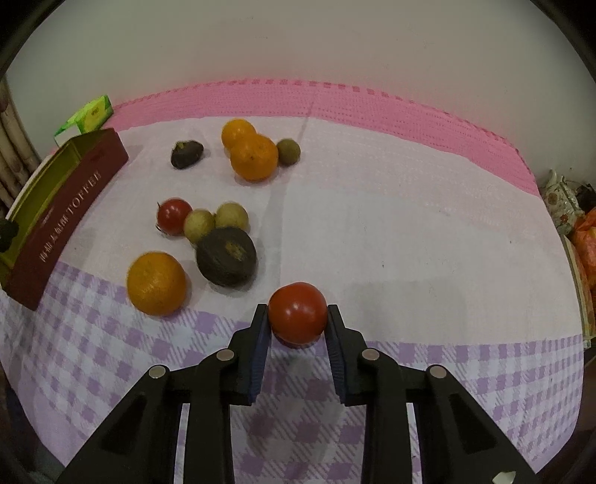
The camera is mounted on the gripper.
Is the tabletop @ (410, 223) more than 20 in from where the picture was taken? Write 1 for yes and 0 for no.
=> 0
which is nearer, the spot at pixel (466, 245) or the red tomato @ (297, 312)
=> The red tomato @ (297, 312).
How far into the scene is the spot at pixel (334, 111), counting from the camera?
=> 10.6 in.
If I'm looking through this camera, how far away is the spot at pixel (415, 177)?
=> 8.1 in.
